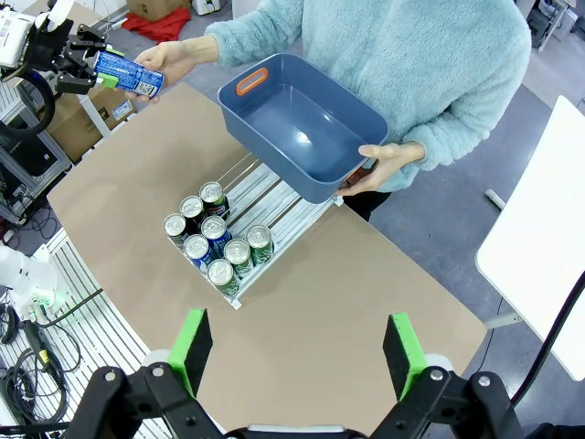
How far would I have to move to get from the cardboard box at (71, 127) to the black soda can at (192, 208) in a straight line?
About 1619 mm.
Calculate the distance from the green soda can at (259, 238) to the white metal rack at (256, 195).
About 215 mm.
